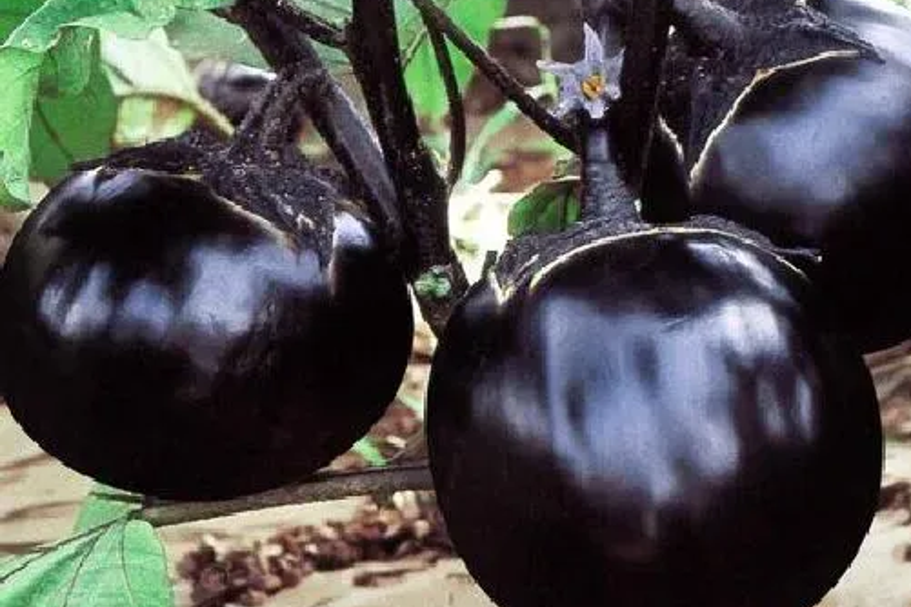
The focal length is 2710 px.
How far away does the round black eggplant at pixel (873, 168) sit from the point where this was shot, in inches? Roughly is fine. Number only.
33
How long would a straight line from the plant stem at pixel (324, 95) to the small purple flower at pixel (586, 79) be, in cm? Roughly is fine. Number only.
13
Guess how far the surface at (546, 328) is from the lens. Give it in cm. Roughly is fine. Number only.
79
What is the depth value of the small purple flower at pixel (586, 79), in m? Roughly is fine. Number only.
0.84
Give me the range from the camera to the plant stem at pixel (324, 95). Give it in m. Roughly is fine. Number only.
0.94
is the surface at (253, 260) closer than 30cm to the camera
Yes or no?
No
